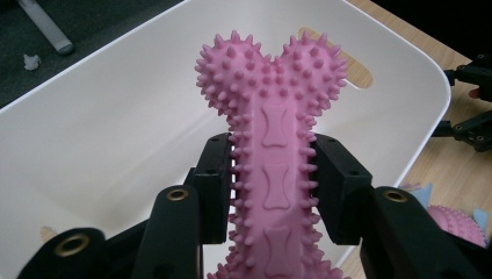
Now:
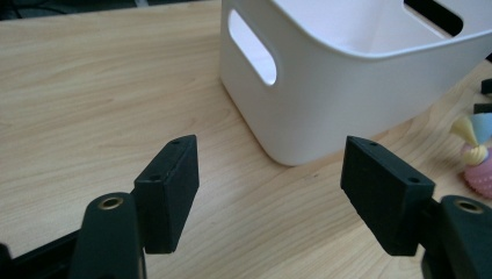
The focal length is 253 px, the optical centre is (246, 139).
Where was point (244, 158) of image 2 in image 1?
out of view
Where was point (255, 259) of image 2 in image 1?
out of view
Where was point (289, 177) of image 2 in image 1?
out of view
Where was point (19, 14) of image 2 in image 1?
out of view
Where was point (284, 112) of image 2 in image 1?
out of view
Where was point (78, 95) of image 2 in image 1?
out of view
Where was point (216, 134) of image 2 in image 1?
out of view
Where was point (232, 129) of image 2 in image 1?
out of view
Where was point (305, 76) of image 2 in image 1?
out of view
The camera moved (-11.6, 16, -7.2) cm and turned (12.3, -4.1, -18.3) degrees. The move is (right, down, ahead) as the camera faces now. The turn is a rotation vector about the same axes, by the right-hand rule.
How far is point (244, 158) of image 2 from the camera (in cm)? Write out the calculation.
Match in image 1: out of view, so can't triangulate
Depth ≈ 26.3 cm
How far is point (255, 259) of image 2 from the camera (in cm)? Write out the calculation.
Match in image 1: out of view, so can't triangulate
Depth ≈ 21.1 cm
